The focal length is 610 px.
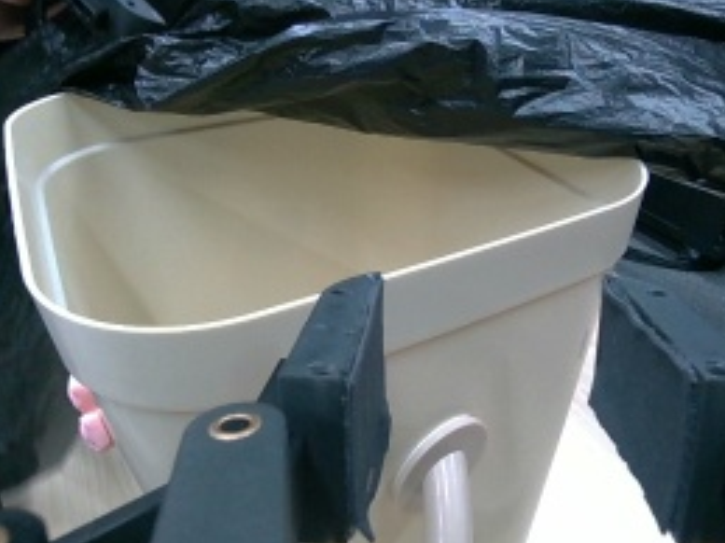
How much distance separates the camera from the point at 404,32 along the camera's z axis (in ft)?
0.654

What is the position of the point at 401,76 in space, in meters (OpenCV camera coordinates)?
(0.014, -0.064, 0.202)

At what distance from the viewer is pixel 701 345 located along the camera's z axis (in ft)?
0.238

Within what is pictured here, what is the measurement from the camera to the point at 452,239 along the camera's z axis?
26.1cm

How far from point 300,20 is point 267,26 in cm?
1.2

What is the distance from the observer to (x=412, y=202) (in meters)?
0.275

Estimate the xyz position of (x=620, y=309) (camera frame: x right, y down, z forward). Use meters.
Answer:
(0.039, 0.006, 0.087)

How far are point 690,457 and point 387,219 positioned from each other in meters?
0.223

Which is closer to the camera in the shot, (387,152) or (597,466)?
(387,152)

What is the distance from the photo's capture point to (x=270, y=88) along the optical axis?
21.5cm

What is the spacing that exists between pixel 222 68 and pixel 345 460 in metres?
0.176

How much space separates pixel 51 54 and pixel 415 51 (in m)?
0.154

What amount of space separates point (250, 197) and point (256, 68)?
0.262ft

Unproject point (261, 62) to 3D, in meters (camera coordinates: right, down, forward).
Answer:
(-0.033, -0.070, 0.212)

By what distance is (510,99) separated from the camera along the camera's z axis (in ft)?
0.637

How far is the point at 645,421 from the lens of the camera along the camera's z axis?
3.10 inches

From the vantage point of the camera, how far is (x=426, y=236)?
27.2 cm

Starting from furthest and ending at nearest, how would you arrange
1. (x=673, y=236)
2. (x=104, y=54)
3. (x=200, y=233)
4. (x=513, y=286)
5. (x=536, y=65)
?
(x=673, y=236) > (x=200, y=233) > (x=104, y=54) > (x=536, y=65) > (x=513, y=286)

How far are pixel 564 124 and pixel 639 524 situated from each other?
33.1cm

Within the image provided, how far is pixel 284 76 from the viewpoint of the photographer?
212 mm

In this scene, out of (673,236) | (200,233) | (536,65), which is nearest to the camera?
(536,65)

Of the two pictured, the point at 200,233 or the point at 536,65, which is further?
the point at 200,233
